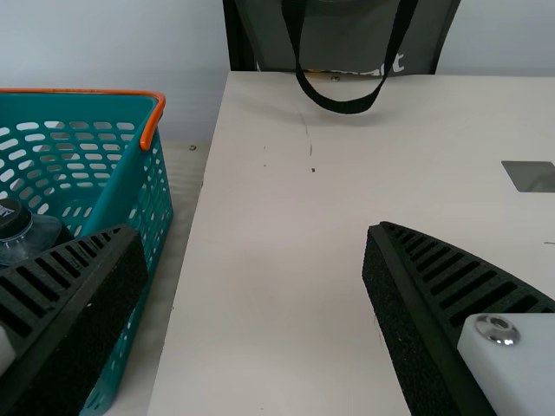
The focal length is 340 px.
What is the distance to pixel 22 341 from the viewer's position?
0.068 m

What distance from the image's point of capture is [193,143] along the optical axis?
0.649m

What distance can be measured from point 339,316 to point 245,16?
38.0cm

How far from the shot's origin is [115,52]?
698mm

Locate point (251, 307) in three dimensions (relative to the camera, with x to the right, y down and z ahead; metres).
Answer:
(-0.022, 0.091, 0.294)

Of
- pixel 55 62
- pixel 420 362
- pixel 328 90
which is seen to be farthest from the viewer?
pixel 55 62

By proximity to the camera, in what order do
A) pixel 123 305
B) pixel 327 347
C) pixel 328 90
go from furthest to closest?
1. pixel 328 90
2. pixel 327 347
3. pixel 123 305

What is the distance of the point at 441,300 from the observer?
81 mm

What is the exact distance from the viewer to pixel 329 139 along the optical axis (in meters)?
0.436

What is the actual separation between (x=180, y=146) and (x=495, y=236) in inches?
20.64

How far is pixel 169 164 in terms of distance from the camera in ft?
2.012

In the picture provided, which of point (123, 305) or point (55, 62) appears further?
point (55, 62)

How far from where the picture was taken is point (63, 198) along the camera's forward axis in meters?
0.545

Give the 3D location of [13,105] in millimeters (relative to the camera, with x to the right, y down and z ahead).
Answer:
(-346, -128, 438)

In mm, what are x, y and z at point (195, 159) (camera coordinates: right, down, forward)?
(-150, -80, 619)

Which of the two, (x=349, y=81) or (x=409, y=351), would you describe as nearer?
(x=409, y=351)

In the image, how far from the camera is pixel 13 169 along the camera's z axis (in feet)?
1.535

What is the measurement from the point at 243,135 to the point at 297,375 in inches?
11.57

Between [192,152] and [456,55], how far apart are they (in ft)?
1.918

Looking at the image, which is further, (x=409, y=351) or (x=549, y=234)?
(x=549, y=234)

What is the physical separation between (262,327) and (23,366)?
0.768 feet

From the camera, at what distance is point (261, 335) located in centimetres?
27.9

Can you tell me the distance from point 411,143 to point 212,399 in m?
0.362
